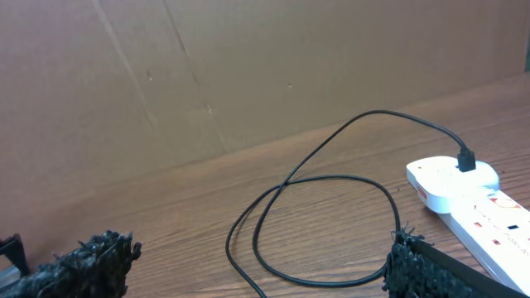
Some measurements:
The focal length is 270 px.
In order to align with the socket located at (475, 203), should the arm translate left or right? -> right
how far do the fingers have to go forward to get to the socket located at (475, 203) -> about 0.152 m
